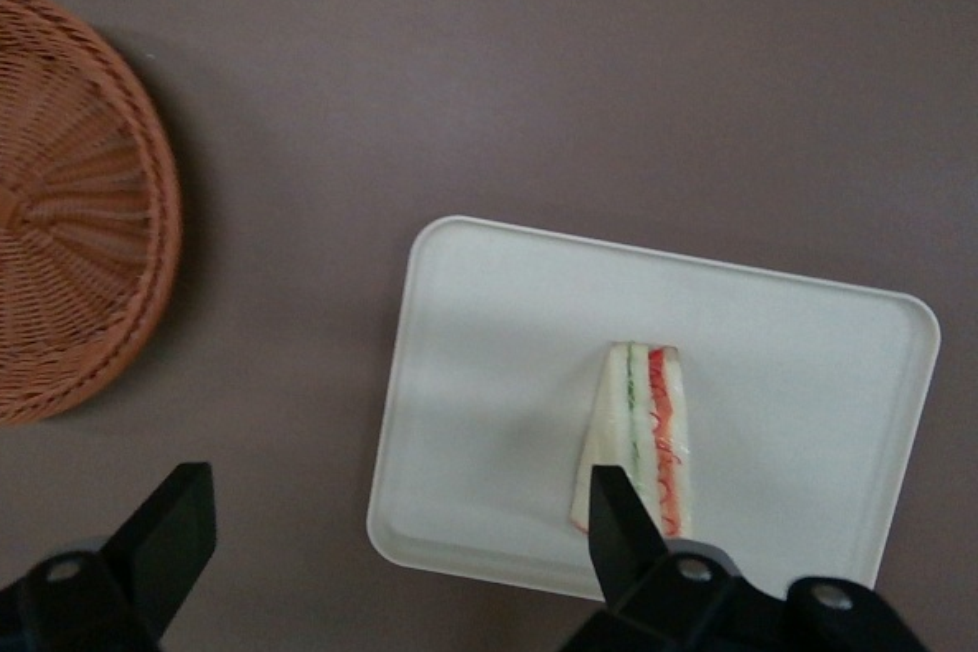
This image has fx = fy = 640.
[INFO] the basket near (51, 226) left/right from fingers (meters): left: 0.271
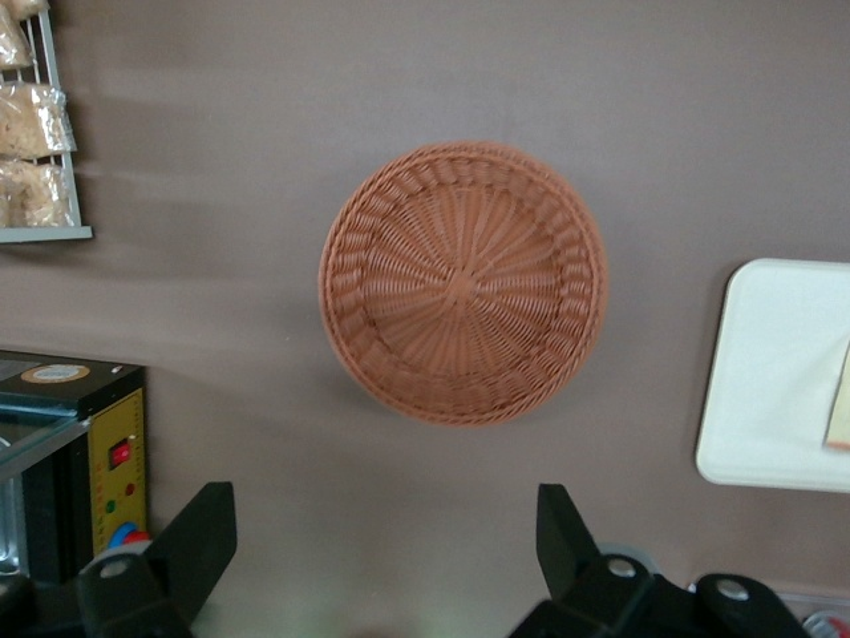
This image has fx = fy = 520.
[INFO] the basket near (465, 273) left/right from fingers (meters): right: 0.054
